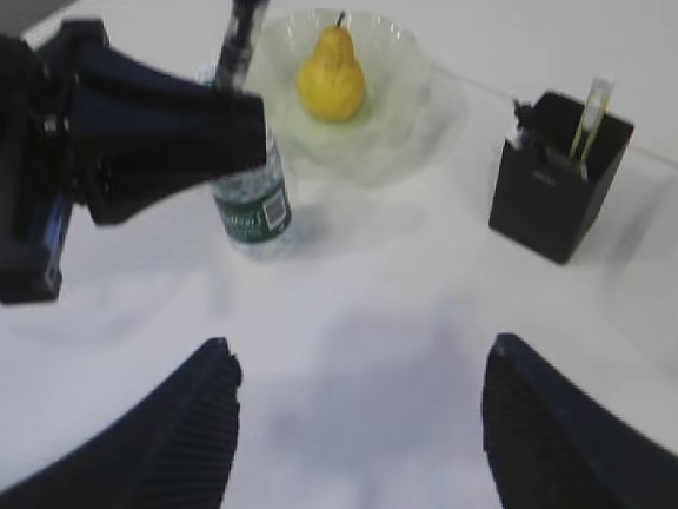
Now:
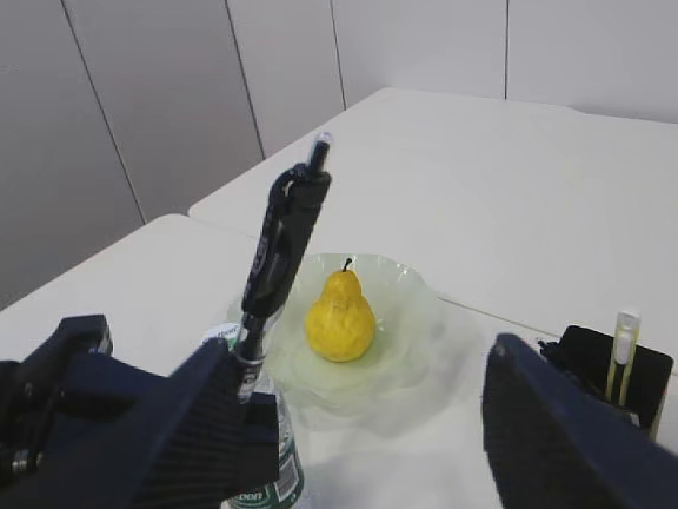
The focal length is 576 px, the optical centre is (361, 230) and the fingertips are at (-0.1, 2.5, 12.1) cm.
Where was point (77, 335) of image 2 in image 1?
[79, 35]
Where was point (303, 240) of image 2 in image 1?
out of view
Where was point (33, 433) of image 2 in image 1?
[57, 106]
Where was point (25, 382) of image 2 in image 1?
[42, 62]
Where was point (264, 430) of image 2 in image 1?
[252, 121]
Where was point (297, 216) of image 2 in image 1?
out of view
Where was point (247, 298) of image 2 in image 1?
out of view
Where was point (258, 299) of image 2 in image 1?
out of view
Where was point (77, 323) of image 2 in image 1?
[77, 27]
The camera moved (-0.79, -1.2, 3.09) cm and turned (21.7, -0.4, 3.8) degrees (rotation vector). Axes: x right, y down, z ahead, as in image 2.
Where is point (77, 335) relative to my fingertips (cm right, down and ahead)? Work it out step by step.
Match in image 1: (79, 35)
Lens distortion: too large to triangulate
Estimated depth ≈ 24.4 cm
Right of the camera = (x − centre x) × depth ÷ focal length = (77 − 361) × 24.4 ÷ 576 = -12.0 cm
Down from the camera = (y − centre y) × depth ÷ focal length = (335 − 230) × 24.4 ÷ 576 = 4.4 cm
From the fingertips = (right, down, depth) − fingertips = (-12.0, 4.4, 24.4) − (-0.1, 2.5, 12.1) = (-11.9, 1.9, 12.3) cm
Between the fingers? no
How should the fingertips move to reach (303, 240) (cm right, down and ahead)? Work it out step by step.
Match in image 1: out of view, so can't triangulate
Estimated depth ≈ 17.0 cm
Right of the camera = (x − centre x) × depth ÷ focal length = (303 − 361) × 17.0 ÷ 576 = -1.7 cm
Down from the camera = (y − centre y) × depth ÷ focal length = (240 − 230) × 17.0 ÷ 576 = 0.3 cm
From the fingertips = (right, down, depth) − fingertips = (-1.7, 0.3, 17.0) − (-0.1, 2.5, 12.1) = (-1.6, -2.2, 4.9) cm
Between the fingers? no
